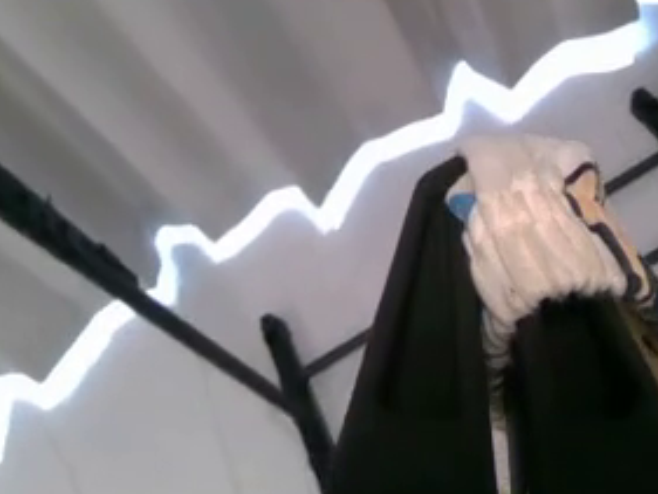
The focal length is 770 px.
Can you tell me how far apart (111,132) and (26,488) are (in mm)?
613

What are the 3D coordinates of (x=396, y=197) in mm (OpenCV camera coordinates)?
(120, -86, 1305)

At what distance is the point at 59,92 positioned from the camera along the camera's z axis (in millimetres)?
1102

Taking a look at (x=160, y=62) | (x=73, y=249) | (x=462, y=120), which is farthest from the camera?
(x=462, y=120)

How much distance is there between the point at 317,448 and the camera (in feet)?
3.661

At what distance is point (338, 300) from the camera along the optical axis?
1.269m

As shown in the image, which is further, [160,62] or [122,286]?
[160,62]

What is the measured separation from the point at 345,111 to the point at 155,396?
0.568 m

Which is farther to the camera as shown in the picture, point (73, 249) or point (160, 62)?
point (160, 62)

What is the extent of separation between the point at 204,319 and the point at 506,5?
0.735 metres

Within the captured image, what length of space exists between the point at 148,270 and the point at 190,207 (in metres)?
0.156

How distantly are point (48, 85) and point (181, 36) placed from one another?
196mm

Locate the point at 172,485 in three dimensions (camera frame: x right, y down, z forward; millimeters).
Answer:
(-236, 366, 1224)

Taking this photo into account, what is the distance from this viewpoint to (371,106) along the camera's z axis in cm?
126.3

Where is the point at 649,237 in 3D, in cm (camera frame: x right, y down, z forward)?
(47.9, -1.3, 109.2)

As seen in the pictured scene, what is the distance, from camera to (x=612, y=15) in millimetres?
1258

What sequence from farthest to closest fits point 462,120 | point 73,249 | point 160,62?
point 462,120, point 160,62, point 73,249

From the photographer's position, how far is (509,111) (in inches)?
51.26

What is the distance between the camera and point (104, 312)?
1.380 meters

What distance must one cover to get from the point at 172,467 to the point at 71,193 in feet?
1.489

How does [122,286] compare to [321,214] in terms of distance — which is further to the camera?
[321,214]

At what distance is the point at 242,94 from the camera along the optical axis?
3.843 ft

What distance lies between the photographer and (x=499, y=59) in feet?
4.136
